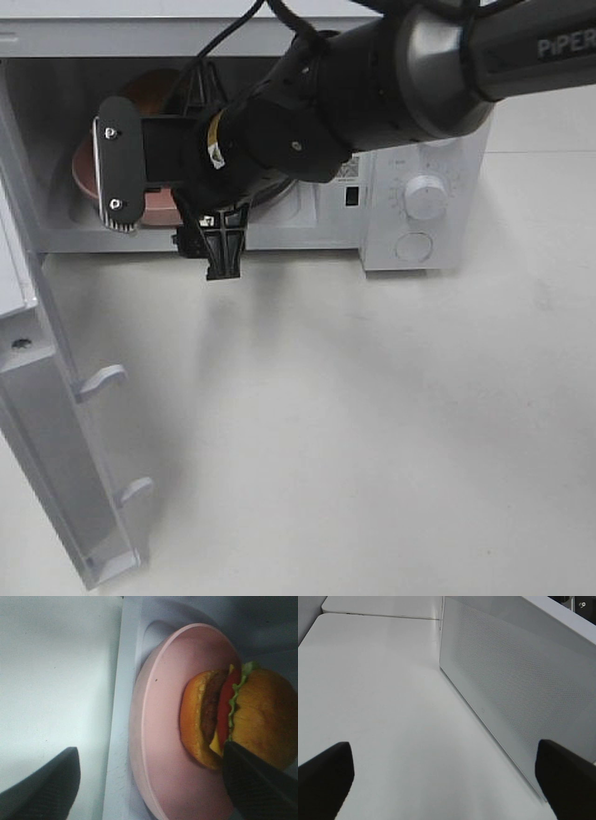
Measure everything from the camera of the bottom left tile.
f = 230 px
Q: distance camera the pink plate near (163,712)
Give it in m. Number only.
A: 0.233
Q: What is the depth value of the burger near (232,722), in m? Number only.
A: 0.206
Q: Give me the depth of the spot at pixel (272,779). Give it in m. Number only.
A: 0.088
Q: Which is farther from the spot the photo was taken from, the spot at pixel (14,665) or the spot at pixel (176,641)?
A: spot at pixel (176,641)
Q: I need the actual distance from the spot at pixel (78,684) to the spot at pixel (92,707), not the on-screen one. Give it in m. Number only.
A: 0.027
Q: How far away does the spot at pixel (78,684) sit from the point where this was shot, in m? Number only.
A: 0.221
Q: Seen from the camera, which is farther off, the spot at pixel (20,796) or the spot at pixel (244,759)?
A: spot at pixel (244,759)
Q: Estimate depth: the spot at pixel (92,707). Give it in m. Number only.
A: 0.231
